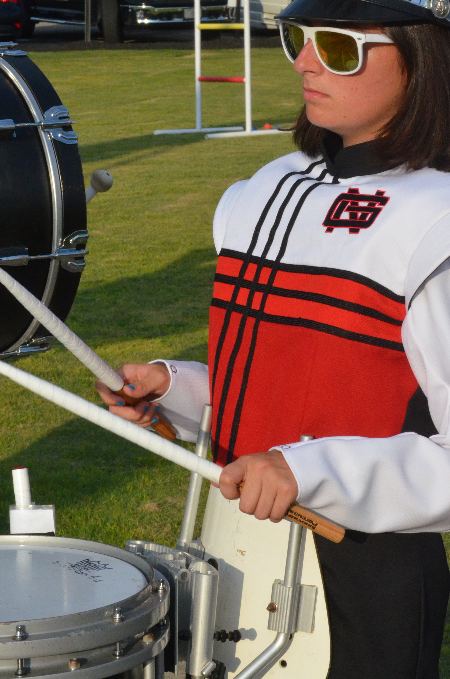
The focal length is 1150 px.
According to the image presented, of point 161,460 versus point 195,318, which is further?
point 195,318

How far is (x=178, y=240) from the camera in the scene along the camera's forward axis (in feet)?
27.7

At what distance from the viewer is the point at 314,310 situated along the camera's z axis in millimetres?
1728

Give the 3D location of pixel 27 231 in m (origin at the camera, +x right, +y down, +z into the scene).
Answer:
(-0.58, -0.32, 3.40)

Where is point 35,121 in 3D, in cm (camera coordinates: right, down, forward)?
(-56, -65, 341)

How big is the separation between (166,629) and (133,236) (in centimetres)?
712

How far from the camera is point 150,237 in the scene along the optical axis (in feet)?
28.2

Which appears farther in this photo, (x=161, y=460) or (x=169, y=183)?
(x=169, y=183)

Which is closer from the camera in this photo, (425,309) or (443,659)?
(425,309)

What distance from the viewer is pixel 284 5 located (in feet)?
67.5

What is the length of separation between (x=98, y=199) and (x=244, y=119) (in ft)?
15.3

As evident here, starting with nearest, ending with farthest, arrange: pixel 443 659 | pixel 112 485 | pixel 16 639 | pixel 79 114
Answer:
pixel 16 639 < pixel 443 659 < pixel 112 485 < pixel 79 114

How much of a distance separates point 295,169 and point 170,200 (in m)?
7.97

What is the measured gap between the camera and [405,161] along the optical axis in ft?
5.74

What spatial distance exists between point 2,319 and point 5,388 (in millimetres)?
2356

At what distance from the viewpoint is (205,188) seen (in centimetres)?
1025

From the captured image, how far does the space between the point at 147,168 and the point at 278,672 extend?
9.71 metres

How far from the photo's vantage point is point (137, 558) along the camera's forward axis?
1.77m

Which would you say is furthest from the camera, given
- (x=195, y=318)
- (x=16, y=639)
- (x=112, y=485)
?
(x=195, y=318)

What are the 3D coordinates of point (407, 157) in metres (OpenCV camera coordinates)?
(0.28, -0.28, 1.75)

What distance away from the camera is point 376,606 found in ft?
5.72

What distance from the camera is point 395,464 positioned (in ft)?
5.01

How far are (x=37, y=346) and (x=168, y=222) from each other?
18.2 ft
